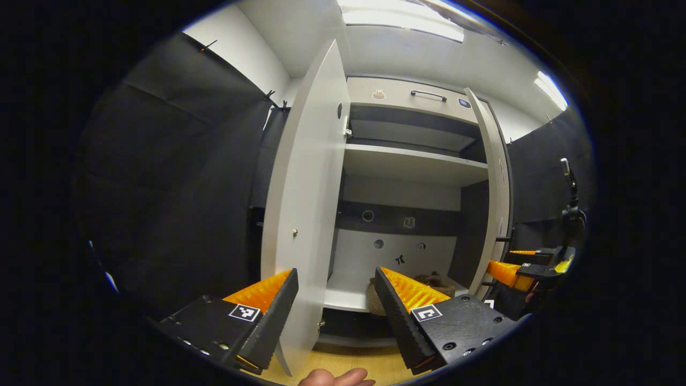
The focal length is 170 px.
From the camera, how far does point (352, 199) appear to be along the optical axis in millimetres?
624

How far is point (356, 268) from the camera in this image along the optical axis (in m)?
0.582

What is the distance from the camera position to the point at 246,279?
0.624 meters

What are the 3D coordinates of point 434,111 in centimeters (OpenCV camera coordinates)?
(27.5, -28.0, 39.4)

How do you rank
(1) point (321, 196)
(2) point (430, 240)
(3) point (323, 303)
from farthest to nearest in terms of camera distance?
(2) point (430, 240) → (3) point (323, 303) → (1) point (321, 196)

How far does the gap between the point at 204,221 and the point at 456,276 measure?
99.8 cm

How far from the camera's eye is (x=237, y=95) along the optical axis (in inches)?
23.94

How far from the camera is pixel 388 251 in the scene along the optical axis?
582 mm

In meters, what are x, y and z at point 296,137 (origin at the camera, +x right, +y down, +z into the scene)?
(-0.036, -0.051, 0.124)

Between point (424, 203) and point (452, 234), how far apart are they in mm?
192

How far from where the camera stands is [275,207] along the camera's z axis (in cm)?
11.4

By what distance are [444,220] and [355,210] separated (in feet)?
1.174

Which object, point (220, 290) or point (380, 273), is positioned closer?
point (380, 273)

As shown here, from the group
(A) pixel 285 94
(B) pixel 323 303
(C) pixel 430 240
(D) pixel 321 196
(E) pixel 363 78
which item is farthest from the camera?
(A) pixel 285 94

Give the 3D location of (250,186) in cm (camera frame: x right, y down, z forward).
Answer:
(-41.9, -4.4, 70.9)

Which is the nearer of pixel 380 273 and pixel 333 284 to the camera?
pixel 380 273

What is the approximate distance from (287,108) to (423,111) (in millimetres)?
849

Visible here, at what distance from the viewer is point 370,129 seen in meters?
0.564

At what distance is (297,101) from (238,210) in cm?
67.8

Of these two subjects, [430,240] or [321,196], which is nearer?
[321,196]

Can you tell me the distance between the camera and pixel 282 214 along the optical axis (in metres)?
0.117

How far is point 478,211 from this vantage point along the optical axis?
0.456 meters

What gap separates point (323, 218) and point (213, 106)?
0.779 metres
